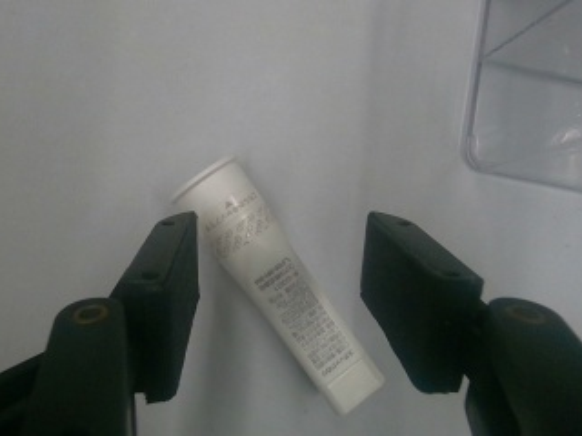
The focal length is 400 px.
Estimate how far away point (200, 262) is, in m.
0.14
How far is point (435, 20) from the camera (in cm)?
15.5
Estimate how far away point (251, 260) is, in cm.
12.1
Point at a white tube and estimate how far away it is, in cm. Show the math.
Position in the image: (275, 295)
Opposite edges: (198, 175), (366, 399)
Size in the image = sqrt((366 - 198)**2 + (399 - 175)**2) = 280 px
True size ~ 8.8 cm
Distance from the camera = focal length * true size / size in the image = 400 * 8.8 / 280 = 12.6 cm
